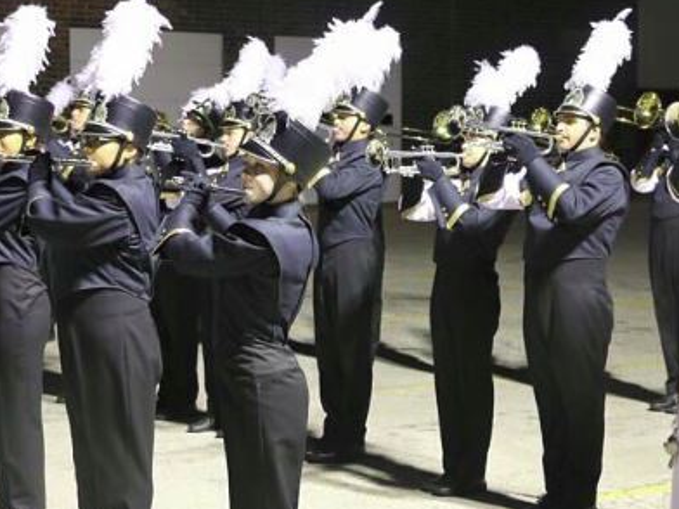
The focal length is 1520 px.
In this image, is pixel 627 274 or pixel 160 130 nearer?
pixel 160 130

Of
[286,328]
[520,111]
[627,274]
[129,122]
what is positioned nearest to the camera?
[286,328]

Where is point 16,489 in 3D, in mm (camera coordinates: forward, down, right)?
(7621, 1168, -1606)

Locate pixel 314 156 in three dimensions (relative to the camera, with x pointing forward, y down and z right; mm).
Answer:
(5877, -378, -97)

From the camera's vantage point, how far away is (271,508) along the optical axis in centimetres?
561

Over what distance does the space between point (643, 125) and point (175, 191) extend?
14.2 feet

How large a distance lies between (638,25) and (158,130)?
19.5 metres

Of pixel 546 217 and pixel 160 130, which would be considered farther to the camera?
pixel 160 130

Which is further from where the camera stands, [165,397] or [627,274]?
[627,274]

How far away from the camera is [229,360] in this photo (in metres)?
5.72

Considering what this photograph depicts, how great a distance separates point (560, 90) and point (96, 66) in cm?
2190

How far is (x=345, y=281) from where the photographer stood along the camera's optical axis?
9.67 metres

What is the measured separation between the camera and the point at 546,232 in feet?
25.9

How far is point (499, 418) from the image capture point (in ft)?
35.2

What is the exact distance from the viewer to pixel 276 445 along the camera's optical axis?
561 cm

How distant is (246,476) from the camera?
5.62 metres

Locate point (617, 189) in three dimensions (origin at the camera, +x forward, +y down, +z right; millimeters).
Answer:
(7856, -338, 1447)

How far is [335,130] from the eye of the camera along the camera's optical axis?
387 inches

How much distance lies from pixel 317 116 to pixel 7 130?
8.06 feet

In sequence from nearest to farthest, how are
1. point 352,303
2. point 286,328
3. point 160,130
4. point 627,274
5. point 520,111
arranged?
point 286,328, point 352,303, point 160,130, point 627,274, point 520,111

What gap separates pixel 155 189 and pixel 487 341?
2.25 metres

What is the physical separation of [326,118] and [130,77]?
2.59 meters

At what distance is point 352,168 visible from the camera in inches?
386
